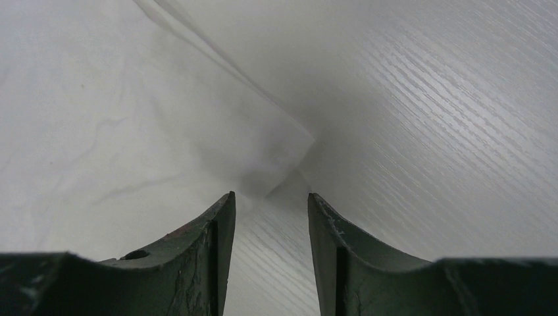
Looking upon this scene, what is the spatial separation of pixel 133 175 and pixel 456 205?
0.601 ft

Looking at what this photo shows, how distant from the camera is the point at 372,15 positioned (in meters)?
0.127

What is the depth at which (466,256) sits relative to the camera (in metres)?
0.134

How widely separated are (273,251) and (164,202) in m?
0.075

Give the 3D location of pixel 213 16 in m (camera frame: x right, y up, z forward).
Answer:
(-0.034, 0.075, 0.147)

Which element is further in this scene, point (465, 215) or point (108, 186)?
point (108, 186)

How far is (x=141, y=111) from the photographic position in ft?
0.558

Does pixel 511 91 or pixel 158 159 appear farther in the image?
pixel 158 159

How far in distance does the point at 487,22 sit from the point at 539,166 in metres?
0.065

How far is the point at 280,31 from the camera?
5.49 inches

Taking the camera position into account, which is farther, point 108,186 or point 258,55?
point 108,186

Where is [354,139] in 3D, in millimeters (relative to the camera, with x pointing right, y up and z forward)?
(37, 10, 139)

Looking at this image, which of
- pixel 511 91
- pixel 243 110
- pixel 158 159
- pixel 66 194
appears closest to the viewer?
pixel 511 91

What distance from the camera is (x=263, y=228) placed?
0.530ft

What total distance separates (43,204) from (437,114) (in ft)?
0.871

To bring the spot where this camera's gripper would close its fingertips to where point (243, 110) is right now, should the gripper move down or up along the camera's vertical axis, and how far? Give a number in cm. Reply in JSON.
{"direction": "up", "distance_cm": 4.7}

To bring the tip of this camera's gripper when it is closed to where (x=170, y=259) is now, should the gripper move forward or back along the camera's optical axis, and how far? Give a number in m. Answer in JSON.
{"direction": "back", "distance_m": 0.083}

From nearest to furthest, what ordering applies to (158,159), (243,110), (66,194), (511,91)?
(511,91) → (243,110) → (158,159) → (66,194)

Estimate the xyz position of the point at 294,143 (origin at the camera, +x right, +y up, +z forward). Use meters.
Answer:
(0.008, 0.009, 0.148)

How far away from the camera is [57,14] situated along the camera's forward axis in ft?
0.574

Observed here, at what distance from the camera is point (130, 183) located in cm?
18.2

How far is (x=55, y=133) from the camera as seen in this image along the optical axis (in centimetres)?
19.3

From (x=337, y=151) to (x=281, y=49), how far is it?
0.058 meters

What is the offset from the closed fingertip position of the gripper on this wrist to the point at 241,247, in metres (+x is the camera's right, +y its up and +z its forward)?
(-0.019, -0.031, 0.019)

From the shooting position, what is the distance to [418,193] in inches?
5.32

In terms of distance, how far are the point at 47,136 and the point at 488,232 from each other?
0.271m

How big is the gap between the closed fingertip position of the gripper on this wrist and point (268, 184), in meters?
0.010
